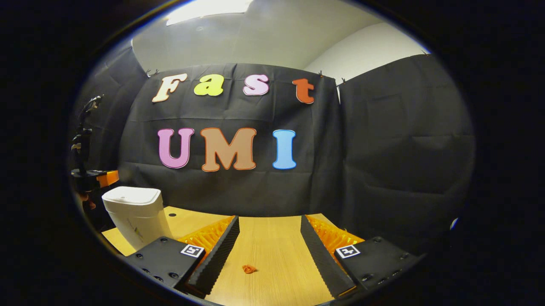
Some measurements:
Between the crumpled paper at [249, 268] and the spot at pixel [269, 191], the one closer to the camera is the crumpled paper at [249, 268].
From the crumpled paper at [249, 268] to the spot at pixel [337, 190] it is 863 mm.
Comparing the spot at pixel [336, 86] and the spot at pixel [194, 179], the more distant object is the spot at pixel [336, 86].
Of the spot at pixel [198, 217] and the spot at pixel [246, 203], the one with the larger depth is the spot at pixel [246, 203].
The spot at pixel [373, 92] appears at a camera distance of 631 mm.
